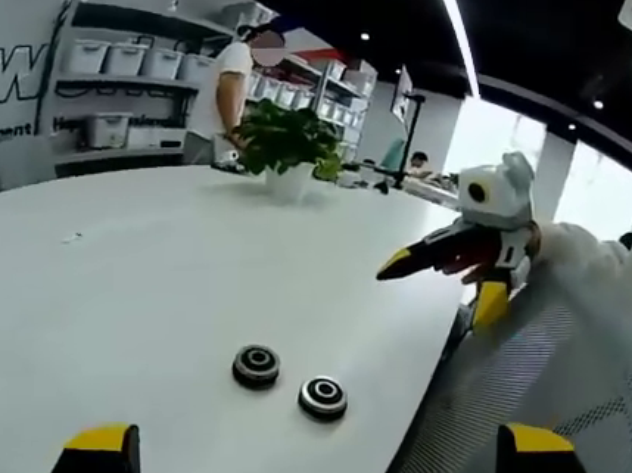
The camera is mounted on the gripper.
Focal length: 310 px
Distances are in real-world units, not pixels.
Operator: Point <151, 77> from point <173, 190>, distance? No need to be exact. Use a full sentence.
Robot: Measured in 3D, the distance from point <151, 77> to point <173, 190> is 1.6 m.
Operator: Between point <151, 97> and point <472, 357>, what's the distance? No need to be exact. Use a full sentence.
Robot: Measured in 3D, the distance from point <151, 97> to point <472, 357> is 3.0 m.
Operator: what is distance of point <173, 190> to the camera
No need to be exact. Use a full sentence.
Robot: The distance between the lens and point <173, 190> is 0.8 m.
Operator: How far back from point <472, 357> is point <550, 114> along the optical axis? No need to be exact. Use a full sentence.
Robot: The difference in camera distance, point <550, 114> minus point <472, 357>, is 3.7 m.
